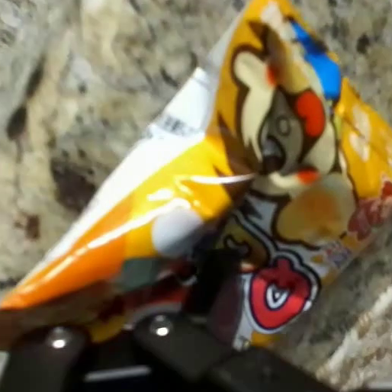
What's the camera's distance to the point at (372, 333)?
Answer:
197 mm
Depth reading at the point at (157, 58)?
Answer:
137 mm
How far is the point at (61, 229) from where the picture was taken?
Answer:
140 mm
Between the point at (2, 198) and the point at (157, 58), how far is it?
Answer:
49 mm
